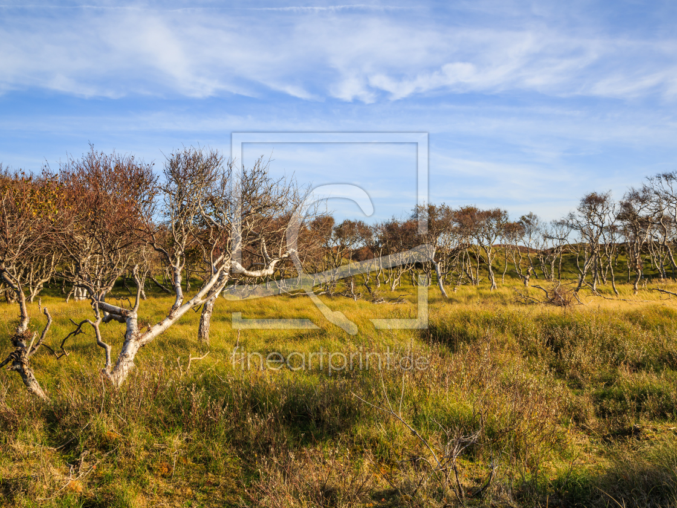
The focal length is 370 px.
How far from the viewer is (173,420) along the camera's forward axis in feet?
15.2

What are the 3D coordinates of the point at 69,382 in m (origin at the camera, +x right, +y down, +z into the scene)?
(-4.60, 2.19, 6.12)

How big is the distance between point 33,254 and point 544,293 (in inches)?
860

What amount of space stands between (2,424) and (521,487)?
588cm

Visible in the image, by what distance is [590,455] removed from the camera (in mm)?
4569

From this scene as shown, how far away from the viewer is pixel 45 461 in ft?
11.9

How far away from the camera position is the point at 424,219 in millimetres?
27299

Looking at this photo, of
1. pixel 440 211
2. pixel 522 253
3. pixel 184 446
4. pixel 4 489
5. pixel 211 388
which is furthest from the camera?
pixel 522 253

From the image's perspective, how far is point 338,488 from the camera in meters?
3.46

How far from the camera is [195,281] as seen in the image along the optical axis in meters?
40.1

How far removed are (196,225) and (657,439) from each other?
980 centimetres

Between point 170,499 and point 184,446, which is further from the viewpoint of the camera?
point 184,446

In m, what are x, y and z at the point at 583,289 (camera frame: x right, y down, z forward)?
(15.73, 2.29, 23.98)

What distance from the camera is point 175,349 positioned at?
894cm

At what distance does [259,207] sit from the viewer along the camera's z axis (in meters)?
8.92

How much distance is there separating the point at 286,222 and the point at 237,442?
21.4 feet

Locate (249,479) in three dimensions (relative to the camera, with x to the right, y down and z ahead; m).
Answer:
(-0.95, 2.40, 3.86)

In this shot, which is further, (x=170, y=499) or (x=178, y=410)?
(x=178, y=410)

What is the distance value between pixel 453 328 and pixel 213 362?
6.49 m

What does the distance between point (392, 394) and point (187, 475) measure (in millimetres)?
3043

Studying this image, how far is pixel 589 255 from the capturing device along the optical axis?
157 ft

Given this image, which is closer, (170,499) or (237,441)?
(170,499)

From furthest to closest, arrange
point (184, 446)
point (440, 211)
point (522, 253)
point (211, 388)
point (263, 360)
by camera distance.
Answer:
point (522, 253), point (440, 211), point (263, 360), point (211, 388), point (184, 446)
